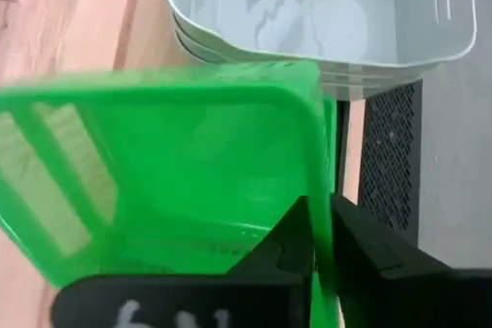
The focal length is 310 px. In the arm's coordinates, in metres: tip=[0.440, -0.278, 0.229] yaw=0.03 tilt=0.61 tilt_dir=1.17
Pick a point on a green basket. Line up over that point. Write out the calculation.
Green basket: pixel (315, 188)
Going straight down, the gripper lands at: (231, 211)
Gap right in the picture ≈ -0.011 m (measured in the arm's xy plane; from this camera angle, the point appears right of the landing spot)
Gap up in the picture ≈ 0.003 m
Picture right, in the arm's axes = (cos(yaw), sin(yaw)) = (cos(0.03), sin(0.03)) = (1.000, 0.030)
Picture up, in the arm's axes = (-sin(yaw), cos(yaw)) = (-0.030, 1.000)
Move = gap right × picture right + gap up × picture up = -0.011 × (1.000, 0.030) + 0.003 × (-0.030, 1.000) = (-0.011, 0.003) m
New position = tip + move = (0.440, -0.278) + (-0.011, 0.003) = (0.429, -0.275) m
Length of the move = √((-0.011)² + 0.003²) = 0.011 m
Lined up already (within 0.02 m)? 0.011 < 0.02, so yes
